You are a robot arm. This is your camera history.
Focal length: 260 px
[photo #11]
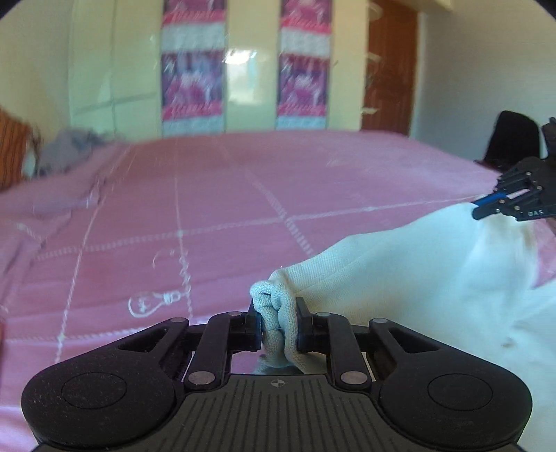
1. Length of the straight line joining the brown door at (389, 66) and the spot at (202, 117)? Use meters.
2.08
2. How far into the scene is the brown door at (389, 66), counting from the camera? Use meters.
2.12
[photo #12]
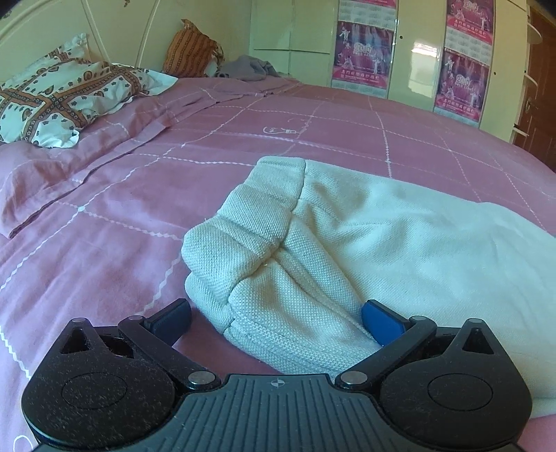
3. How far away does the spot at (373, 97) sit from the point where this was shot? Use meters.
1.03
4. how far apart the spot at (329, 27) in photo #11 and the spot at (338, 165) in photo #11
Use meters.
1.62
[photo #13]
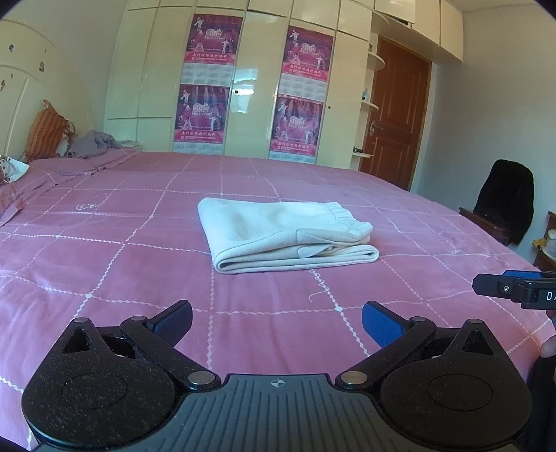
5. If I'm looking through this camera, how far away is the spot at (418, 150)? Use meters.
2.75
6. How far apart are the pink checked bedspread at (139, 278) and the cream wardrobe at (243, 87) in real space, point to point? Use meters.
1.84
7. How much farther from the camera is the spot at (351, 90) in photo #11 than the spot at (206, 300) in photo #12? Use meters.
1.59
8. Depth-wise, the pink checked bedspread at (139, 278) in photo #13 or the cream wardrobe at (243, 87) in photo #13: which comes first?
pink checked bedspread
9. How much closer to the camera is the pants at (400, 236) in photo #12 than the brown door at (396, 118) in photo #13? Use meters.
2.36
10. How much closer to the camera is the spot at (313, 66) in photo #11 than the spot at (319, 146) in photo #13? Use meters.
0.57
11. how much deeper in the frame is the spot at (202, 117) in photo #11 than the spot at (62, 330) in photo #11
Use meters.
1.28
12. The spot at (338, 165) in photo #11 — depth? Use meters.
0.52
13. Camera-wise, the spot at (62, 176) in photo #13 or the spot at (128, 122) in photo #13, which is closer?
spot at (62, 176) in photo #13
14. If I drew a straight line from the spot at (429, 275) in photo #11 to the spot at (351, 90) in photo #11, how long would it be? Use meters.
1.98
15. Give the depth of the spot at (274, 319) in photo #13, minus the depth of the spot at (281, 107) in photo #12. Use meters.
-0.22
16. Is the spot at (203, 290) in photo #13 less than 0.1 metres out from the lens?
no
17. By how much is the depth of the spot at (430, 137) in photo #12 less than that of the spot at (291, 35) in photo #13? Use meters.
1.10
